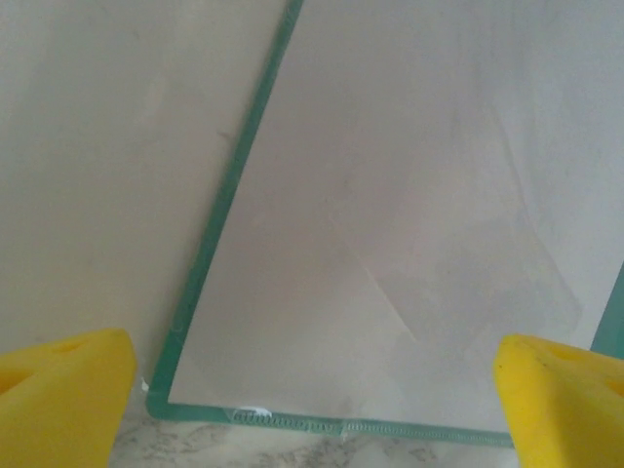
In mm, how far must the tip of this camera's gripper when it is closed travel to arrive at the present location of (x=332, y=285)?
37

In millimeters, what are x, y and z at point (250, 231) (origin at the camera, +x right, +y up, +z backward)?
(-18, 0, -114)

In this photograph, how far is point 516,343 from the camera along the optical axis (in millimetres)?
85

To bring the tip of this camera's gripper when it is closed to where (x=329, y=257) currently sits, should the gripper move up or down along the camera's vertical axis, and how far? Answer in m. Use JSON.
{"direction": "up", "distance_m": 0.021}

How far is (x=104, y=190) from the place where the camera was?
96 millimetres

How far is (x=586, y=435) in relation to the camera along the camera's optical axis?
0.064m

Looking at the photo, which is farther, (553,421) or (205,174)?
(205,174)

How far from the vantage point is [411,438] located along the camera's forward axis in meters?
0.158

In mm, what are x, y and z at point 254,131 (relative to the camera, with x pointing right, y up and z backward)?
(-16, 29, -110)

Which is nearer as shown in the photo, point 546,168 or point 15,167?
point 15,167

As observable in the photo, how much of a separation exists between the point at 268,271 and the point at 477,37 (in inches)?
4.48

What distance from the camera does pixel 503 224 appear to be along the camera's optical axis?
16.0 centimetres

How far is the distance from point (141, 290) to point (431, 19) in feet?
0.417

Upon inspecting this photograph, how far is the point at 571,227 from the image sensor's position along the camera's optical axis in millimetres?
181

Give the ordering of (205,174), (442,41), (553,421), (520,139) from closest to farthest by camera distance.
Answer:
1. (553,421)
2. (205,174)
3. (442,41)
4. (520,139)

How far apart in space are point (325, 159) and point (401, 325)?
7.0 centimetres

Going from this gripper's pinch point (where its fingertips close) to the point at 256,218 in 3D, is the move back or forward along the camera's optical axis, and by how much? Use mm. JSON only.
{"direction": "forward", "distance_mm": 19}

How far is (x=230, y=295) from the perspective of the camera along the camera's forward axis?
0.377ft

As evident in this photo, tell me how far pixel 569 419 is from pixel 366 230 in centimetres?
7.7

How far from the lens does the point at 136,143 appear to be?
9.8cm

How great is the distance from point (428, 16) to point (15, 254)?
14.2 centimetres

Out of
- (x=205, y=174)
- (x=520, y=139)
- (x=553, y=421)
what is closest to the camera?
(x=553, y=421)

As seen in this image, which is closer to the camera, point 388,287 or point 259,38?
point 259,38

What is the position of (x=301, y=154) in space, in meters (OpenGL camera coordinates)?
(-0.003, 0.024, -0.117)

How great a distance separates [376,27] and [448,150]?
0.165ft

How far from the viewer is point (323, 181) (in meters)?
0.122

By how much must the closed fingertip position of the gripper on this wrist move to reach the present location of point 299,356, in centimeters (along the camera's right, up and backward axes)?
(-0.5, -1.2, -3.3)
